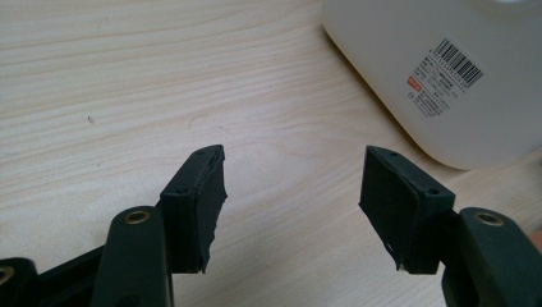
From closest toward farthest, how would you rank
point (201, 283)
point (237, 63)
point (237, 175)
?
point (201, 283), point (237, 175), point (237, 63)

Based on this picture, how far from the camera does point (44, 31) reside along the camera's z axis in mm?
177

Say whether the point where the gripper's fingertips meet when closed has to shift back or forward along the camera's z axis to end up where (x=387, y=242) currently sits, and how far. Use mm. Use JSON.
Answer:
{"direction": "back", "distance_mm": 27}

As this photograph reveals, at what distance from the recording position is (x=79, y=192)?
0.428 ft

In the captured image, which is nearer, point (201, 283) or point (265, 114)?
point (201, 283)

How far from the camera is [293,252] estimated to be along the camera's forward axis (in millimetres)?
132

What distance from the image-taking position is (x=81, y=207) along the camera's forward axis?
0.13 metres

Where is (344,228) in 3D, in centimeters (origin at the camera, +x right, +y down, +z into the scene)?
(3.8, 3.8, 14.2)

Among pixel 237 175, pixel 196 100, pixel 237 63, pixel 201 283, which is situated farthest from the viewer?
pixel 237 63

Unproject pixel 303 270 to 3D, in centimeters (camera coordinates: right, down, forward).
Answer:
(1.5, 5.4, 12.8)

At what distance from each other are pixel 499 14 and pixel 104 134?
188mm

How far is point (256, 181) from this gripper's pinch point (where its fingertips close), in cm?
3.9

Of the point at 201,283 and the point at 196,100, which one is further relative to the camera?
the point at 196,100

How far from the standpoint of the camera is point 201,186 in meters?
0.07

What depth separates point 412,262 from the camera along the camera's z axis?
0.248 ft

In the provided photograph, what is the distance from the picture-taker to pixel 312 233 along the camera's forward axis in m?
0.14

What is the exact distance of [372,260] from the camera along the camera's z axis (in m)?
0.14

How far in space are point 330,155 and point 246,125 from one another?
53 mm

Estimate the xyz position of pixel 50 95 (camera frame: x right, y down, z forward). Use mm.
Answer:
(-124, -33, 155)

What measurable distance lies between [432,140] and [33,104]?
221 mm

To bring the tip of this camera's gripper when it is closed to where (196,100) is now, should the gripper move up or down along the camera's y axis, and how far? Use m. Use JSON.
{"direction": "up", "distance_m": 0.040}

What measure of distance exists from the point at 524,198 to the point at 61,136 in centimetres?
27.0

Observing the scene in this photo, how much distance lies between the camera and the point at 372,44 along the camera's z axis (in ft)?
0.55

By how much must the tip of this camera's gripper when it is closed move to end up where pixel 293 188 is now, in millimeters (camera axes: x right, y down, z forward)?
(2, 11, 36)

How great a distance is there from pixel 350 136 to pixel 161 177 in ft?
0.37

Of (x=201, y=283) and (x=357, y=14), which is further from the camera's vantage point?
(x=357, y=14)

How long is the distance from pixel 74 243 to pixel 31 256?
0.051 feet
